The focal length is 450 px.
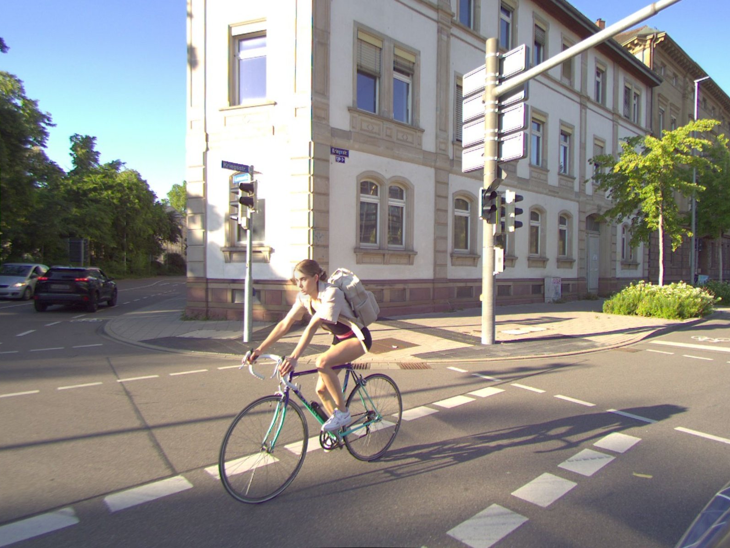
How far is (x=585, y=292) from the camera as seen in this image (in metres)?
21.1

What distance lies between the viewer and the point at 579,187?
68.1ft

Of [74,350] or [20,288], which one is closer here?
[74,350]

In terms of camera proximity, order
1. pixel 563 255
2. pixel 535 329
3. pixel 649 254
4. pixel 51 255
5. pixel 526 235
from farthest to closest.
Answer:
pixel 51 255 → pixel 649 254 → pixel 563 255 → pixel 526 235 → pixel 535 329

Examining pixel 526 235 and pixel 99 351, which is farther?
pixel 526 235

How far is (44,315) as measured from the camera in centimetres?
1409

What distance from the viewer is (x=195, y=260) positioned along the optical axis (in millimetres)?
12501

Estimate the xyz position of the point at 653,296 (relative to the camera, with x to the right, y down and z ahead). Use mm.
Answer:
(9537, 698, 14945)

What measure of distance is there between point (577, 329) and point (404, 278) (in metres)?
4.82

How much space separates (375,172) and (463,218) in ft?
14.8

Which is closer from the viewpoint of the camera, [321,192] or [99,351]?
[99,351]

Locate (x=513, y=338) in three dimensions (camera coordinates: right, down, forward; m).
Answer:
(3.25, 1.34, 9.90)

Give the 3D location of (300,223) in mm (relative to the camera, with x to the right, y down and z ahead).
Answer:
(-1612, -1210, 11368)

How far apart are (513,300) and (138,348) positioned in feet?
43.6

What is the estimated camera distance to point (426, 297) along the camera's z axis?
46.3 feet

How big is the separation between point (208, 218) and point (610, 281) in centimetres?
2006

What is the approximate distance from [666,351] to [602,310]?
7.31m

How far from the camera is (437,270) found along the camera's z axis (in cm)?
1433

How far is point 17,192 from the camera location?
4136 cm

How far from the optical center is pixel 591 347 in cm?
921

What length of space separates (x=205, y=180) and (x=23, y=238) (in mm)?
32910

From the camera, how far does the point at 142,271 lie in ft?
197

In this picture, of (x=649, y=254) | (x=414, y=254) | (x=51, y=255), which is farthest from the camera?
(x=51, y=255)
